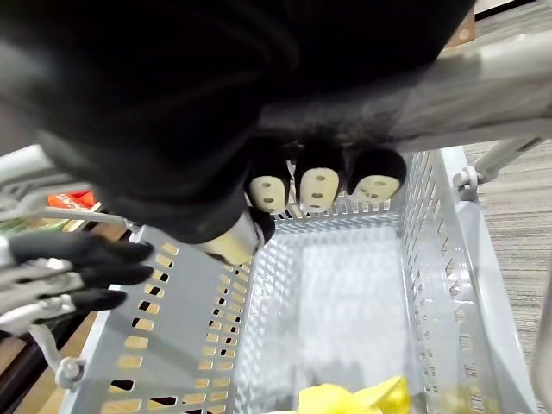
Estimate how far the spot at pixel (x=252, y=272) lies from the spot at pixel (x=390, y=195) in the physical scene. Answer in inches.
13 in

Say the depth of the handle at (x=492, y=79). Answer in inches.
2 in

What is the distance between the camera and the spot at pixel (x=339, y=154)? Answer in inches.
3 in

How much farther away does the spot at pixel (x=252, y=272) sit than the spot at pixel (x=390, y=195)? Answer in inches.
12 in

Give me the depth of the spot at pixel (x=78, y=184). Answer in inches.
3 in

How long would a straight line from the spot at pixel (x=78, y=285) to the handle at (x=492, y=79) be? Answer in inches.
9 in

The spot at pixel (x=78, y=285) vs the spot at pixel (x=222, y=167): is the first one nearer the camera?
no

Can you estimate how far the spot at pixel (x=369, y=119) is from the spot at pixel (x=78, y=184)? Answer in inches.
4 in

